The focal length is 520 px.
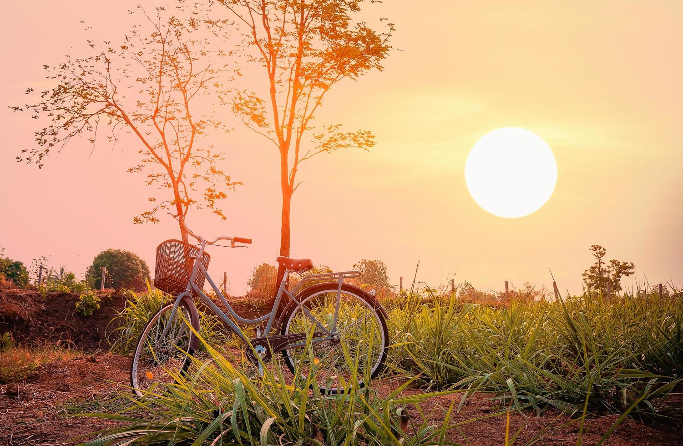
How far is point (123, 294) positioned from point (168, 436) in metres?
9.38

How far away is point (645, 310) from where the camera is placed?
4.99 metres

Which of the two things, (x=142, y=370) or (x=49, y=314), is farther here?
(x=49, y=314)

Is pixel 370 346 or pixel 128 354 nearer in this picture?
pixel 370 346

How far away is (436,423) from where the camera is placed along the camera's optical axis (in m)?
2.85

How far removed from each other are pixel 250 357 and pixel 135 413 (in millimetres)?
1164

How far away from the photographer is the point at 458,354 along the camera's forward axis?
4.13 m

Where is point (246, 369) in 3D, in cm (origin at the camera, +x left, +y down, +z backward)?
(71, 110, -390)

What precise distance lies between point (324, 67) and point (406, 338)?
15890 millimetres

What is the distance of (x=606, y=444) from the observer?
108 inches

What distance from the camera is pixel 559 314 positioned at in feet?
14.6

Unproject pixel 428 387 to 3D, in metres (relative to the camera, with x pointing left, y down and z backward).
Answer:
(-0.57, 1.08, -3.41)

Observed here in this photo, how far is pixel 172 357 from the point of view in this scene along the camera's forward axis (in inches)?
175

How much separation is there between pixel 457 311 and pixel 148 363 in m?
5.82

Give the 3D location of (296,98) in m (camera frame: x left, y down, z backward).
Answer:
(1.56, -4.36, -18.16)

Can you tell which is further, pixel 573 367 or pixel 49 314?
pixel 49 314

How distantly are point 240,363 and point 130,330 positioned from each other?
5128mm

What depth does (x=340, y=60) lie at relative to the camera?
1875 cm

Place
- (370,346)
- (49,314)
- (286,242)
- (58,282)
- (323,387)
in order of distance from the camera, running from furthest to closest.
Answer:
(286,242) > (58,282) > (49,314) > (323,387) > (370,346)

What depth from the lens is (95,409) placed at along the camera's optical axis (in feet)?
13.0

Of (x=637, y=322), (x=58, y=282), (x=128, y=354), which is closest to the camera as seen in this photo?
(x=637, y=322)

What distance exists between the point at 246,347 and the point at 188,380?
25.8 inches

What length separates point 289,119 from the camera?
17.9 metres
